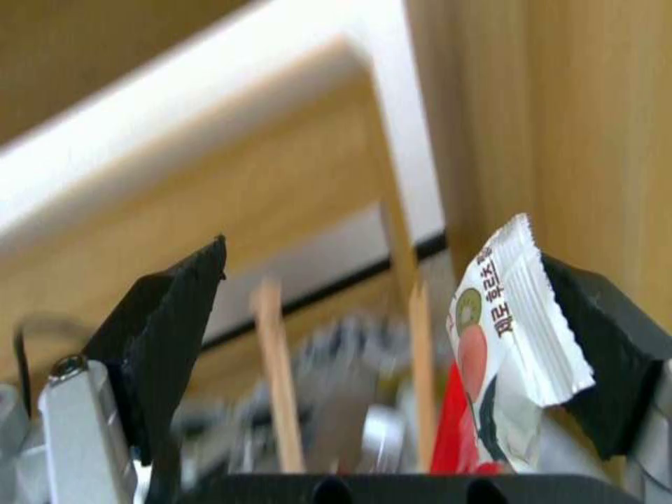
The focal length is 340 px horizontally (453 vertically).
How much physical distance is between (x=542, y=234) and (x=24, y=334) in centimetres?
48.8

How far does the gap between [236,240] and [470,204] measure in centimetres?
26.4

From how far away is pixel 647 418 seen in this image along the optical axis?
0.07 m

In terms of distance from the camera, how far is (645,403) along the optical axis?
0.07 meters

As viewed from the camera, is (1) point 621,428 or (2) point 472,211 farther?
(2) point 472,211

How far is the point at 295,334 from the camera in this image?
29.79 inches

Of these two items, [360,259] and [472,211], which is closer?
[472,211]

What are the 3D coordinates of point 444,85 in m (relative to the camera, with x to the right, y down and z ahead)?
(0.121, -0.139, 0.384)

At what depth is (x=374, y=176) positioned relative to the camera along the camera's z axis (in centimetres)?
30.1

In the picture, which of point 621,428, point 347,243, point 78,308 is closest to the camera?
point 621,428

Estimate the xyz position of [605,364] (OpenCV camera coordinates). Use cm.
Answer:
(6.5, 2.1, 8.2)

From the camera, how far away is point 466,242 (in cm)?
45.4

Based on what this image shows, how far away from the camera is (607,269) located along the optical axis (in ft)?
0.62

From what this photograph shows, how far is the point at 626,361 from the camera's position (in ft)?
0.25

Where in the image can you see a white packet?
[515, 329]

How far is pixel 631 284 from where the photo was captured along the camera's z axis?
0.587ft

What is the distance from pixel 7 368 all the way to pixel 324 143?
37.8 centimetres
